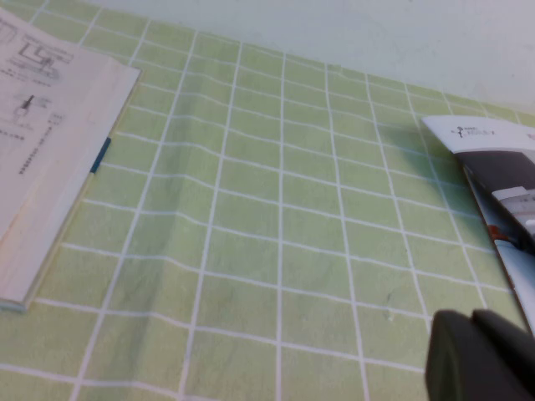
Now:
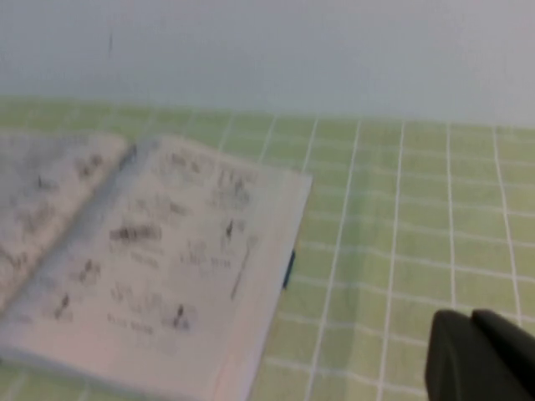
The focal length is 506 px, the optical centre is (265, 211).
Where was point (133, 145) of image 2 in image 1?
out of view
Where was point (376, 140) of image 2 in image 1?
[213, 53]
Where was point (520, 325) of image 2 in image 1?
[340, 227]
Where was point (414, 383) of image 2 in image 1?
[234, 271]
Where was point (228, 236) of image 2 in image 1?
[25, 109]
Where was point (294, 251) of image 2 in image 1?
[110, 137]
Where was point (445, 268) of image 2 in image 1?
[274, 171]
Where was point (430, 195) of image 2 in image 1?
[263, 109]
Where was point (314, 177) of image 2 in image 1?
[141, 73]
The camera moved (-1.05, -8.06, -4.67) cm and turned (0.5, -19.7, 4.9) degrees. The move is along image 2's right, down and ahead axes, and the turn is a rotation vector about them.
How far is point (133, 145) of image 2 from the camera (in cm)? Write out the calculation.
In image 1: out of view, so can't triangulate
Estimated depth ≈ 52.6 cm
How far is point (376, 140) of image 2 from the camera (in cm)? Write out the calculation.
In image 1: (213, 53)
Lens distortion: small
Without the rotation = (213, 53) rotated by (-0.5, 19.7, -4.9) degrees = (376, 52)
Disparity in y = 52 - 140 = -88 px
Pixels from centre = 52 - 211 = -159 px
Depth = (focal length × move down - pixels from centre × move ahead) / disparity = (506 × (-8.06) - (-159) × (-4.67)) / (-88) = (-4078.36 - 742.53) / (-88) = -4820.89 / (-88) = 54.8 cm
